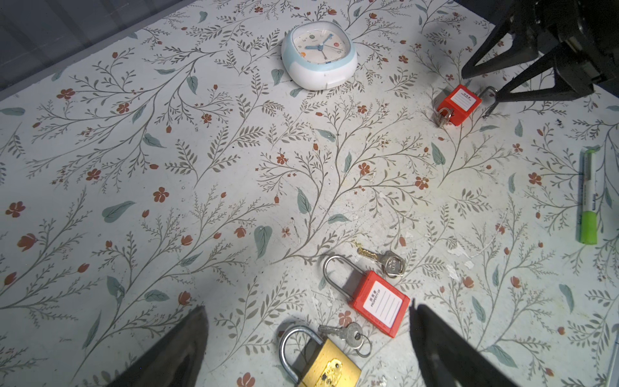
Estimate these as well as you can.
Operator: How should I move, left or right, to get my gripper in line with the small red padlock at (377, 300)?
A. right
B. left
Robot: A
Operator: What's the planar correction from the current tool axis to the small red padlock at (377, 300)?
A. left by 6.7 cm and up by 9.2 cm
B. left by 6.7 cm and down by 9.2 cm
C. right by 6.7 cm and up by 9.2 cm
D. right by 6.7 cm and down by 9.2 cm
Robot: D
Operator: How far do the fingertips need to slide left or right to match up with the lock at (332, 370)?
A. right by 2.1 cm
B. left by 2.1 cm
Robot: A
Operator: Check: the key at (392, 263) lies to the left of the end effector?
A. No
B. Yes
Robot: A
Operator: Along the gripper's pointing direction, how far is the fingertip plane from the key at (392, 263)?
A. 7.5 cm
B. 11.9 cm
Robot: B
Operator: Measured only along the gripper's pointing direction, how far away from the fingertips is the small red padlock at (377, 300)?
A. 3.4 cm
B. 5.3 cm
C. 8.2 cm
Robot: C
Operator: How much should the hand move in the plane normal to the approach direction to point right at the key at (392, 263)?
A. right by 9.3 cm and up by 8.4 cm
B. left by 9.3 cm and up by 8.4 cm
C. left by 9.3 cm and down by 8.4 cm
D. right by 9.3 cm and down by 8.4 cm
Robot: D
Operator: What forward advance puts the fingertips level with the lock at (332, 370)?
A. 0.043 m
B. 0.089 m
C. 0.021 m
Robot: A
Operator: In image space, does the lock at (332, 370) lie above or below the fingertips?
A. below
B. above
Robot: A
